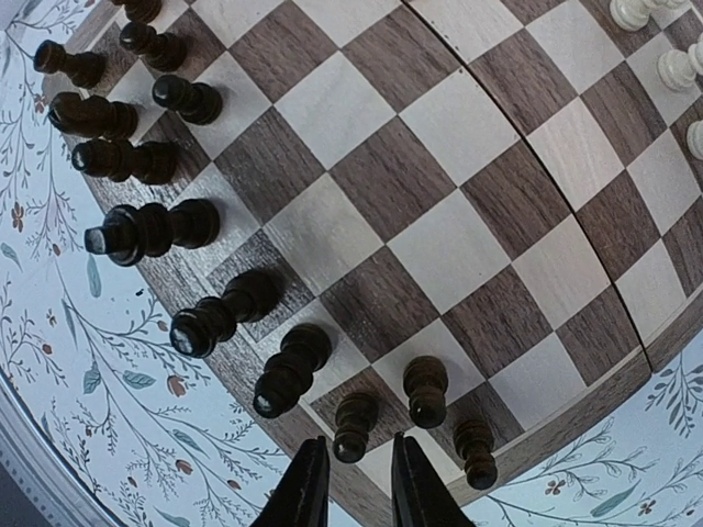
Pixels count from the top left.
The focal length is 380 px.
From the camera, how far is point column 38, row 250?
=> approx. 6.7 inches
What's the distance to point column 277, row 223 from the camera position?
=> approx. 4.9 inches
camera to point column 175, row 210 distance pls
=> approx. 4.4 inches
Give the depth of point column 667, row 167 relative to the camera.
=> approx. 4.1 inches
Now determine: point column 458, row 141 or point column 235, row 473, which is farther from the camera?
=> point column 235, row 473
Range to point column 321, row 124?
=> approx. 4.6 inches
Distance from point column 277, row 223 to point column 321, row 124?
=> approx. 1.4 inches
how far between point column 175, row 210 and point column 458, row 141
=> approx. 3.7 inches
